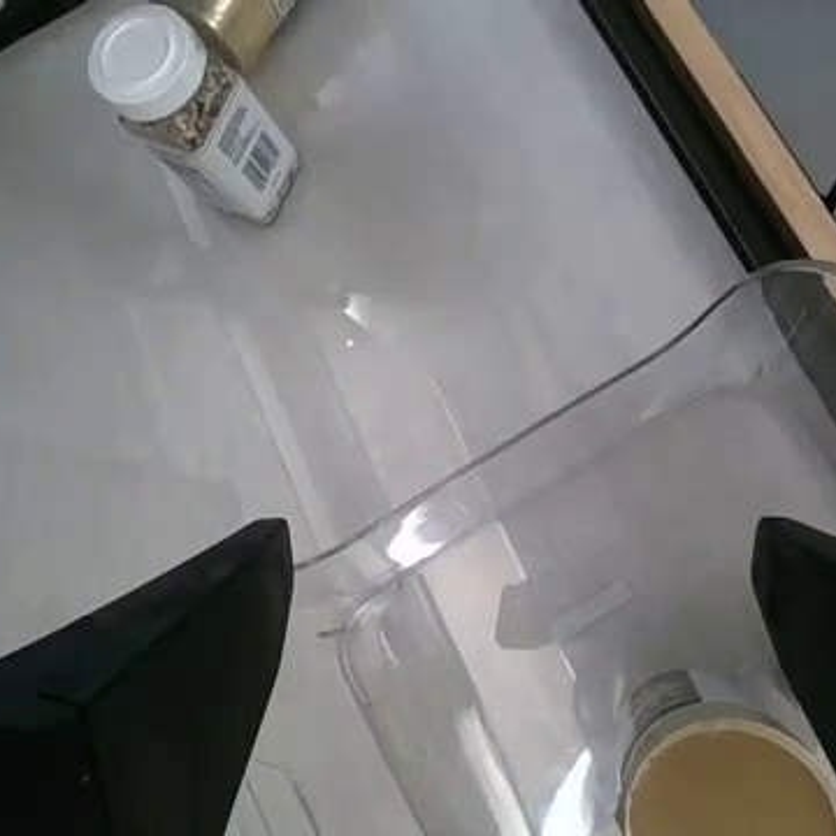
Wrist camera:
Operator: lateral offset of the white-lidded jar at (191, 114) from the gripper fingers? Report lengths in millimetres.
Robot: 121 mm left
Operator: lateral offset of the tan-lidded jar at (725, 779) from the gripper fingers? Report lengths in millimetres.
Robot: 63 mm right
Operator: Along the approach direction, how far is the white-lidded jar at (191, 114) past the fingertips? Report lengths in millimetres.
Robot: 238 mm
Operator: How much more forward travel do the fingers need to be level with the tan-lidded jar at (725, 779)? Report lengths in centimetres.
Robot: 6.2 cm
